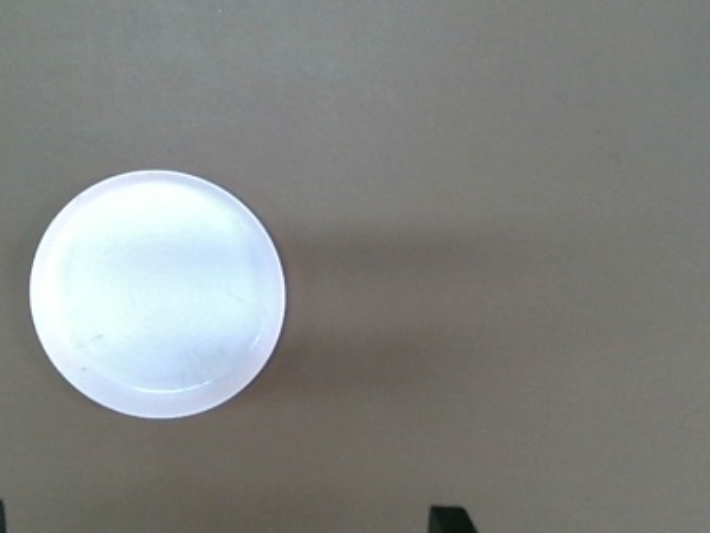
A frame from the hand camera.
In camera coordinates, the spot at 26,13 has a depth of 48 cm.
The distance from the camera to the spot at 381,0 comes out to 51 cm.
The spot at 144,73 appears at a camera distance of 50 cm.
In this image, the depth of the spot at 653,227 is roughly 57 cm.
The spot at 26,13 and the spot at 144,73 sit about 9 cm from each other.
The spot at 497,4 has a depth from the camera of 52 cm.
